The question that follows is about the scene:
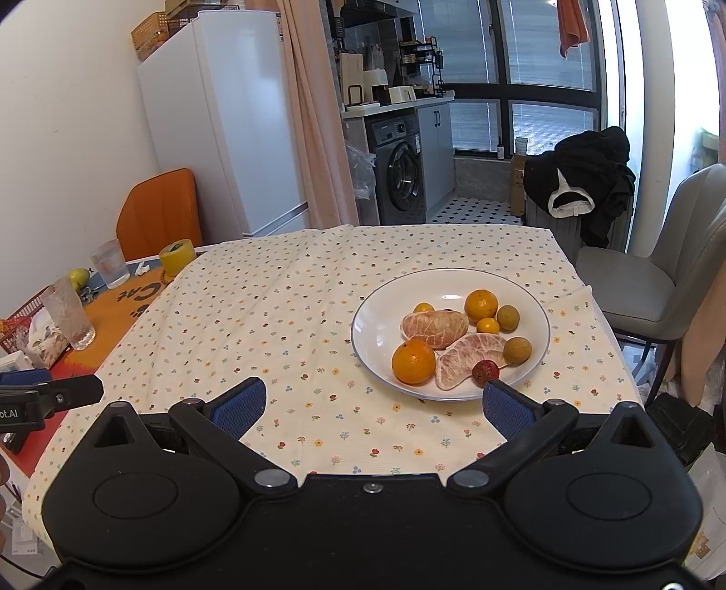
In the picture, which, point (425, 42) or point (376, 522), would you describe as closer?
point (376, 522)

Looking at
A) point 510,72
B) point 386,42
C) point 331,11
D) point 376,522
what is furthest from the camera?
point 386,42

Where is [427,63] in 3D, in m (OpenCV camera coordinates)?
(0.443, -1.969, 2.296)

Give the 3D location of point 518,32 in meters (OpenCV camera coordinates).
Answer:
(1.122, -2.077, 1.830)

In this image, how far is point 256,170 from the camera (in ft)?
3.621

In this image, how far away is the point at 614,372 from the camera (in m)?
0.288

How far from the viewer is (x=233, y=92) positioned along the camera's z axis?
91.9 centimetres

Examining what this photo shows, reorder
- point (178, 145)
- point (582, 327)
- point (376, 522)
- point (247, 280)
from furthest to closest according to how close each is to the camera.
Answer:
point (178, 145), point (247, 280), point (582, 327), point (376, 522)

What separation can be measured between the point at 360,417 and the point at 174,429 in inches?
9.61

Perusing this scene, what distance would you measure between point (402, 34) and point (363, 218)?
1929 millimetres

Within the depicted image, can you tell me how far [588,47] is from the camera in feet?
5.199

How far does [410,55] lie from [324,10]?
1447 mm

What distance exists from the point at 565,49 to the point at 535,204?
134.2 cm

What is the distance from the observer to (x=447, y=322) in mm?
348

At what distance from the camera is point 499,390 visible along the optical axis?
0.112m

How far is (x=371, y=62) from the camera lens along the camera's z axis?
2202 millimetres

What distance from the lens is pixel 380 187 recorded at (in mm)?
1799

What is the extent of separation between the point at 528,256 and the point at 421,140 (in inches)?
74.84

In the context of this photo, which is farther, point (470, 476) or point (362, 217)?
point (362, 217)

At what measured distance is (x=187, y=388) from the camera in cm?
35.5

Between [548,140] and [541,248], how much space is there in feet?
7.914

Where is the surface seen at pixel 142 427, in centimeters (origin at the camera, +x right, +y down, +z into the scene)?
(-5.8, 3.2, 6.5)
